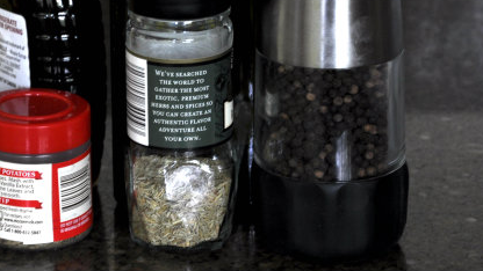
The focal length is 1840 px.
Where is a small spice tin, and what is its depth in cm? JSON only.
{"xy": [36, 168], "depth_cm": 69.9}
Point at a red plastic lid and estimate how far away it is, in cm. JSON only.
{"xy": [34, 121], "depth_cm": 70.1}
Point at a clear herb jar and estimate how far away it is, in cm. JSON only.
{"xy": [179, 100], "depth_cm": 69.0}
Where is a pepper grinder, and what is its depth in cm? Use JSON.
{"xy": [329, 74], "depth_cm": 68.5}
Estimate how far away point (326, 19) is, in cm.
67.5
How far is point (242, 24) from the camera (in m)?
0.728
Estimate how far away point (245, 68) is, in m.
0.734
